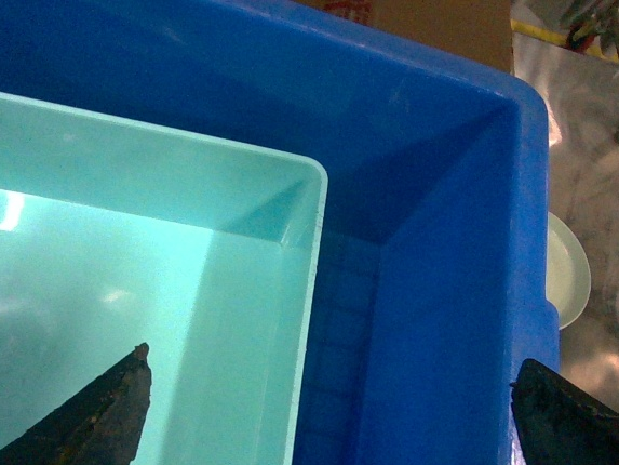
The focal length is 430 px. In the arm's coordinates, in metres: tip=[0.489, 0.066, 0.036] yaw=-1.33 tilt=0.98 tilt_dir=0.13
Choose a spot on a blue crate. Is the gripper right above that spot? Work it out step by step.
Blue crate: pixel (373, 85)
Where the gripper would land: (272, 420)
Error right in the image ≈ 0.039 m
Error up in the image ≈ 0.155 m
Image right, in the arm's axes = (cos(yaw), sin(yaw)) = (cos(-1.33), sin(-1.33)) = (0.238, -0.971)
Image up, in the arm's axes = (-sin(yaw), cos(yaw)) = (0.971, 0.238)
Move = error right · image right + error up · image up = 0.039 · (0.238, -0.971) + 0.155 · (0.971, 0.238) = (0.160, -0.001) m
New position = tip + move = (0.489, 0.066) + (0.160, -0.001) = (0.649, 0.065) m
Distance to move = √(0.160² + (-0.001)²) = 0.160 m
Lined up (within 0.02 m)? 0.160 ≥ 0.02, so no
